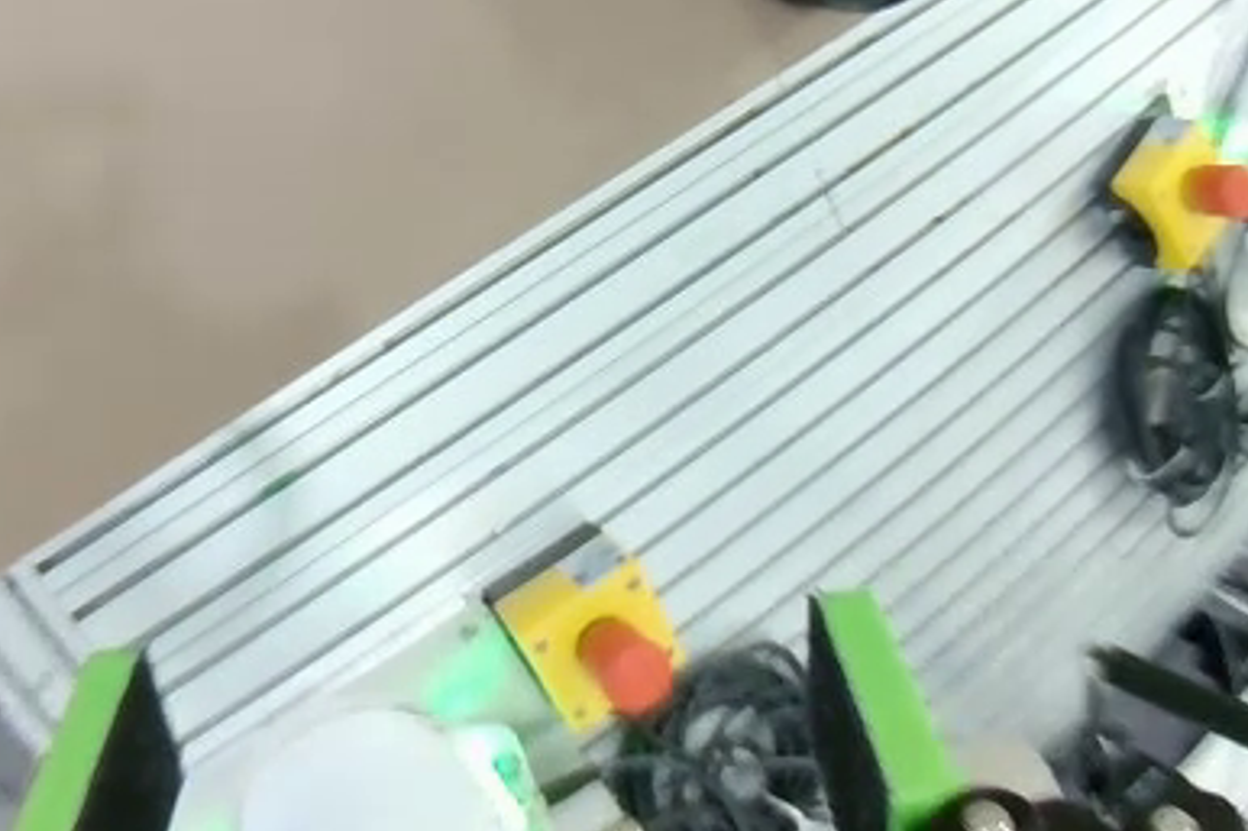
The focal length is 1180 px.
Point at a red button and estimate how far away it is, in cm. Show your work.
Pixel: (635, 670)
Opposite edges: (598, 619), (659, 707)
Size in pixels = √((659 - 598)² + (707 - 619)²) = 107 px
Real size ≈ 5.4 cm
Distance = focal length · real size / size in pixels = 1180 · 5.4 / 107 = 59.6 cm
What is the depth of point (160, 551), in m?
0.565
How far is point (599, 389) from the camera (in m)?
0.625
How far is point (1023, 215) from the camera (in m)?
0.702
